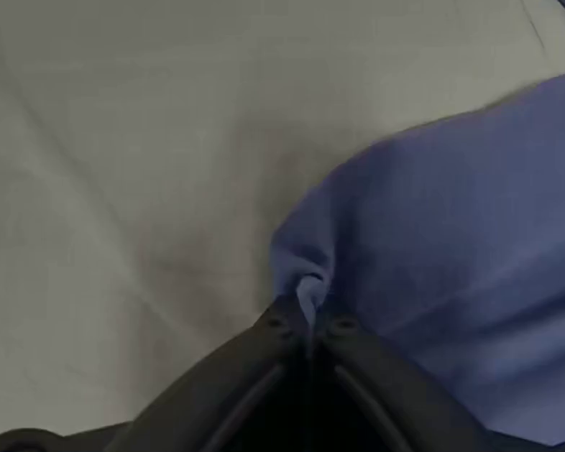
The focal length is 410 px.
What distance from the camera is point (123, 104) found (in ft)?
0.465

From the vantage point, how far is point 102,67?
0.148 m

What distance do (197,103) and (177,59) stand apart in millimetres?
23

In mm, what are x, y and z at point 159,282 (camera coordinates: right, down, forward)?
(-38, 18, 123)

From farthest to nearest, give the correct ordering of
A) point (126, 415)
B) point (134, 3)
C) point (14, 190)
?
point (134, 3)
point (14, 190)
point (126, 415)

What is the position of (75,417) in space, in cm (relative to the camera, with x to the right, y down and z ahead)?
(-6.4, 6.3, 11.2)

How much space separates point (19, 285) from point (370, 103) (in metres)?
0.139

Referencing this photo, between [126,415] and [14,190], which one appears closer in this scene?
[126,415]

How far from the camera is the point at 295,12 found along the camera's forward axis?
0.488ft

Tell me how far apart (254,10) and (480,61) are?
0.312 ft

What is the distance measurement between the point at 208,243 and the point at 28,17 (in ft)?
0.503

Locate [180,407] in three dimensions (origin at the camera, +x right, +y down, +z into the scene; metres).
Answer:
(-0.019, 0.035, 0.073)

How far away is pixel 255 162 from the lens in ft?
0.433

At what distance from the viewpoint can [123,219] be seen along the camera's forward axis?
129 millimetres

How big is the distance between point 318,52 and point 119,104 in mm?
78

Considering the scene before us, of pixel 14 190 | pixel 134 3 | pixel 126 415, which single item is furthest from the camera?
pixel 134 3

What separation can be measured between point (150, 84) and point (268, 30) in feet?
0.167

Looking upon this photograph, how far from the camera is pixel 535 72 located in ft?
0.445

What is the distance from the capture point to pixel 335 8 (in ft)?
0.487

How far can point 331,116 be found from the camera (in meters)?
0.135

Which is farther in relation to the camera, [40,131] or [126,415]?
[40,131]

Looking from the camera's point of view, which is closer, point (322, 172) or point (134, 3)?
point (322, 172)

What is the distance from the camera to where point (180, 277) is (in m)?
0.123
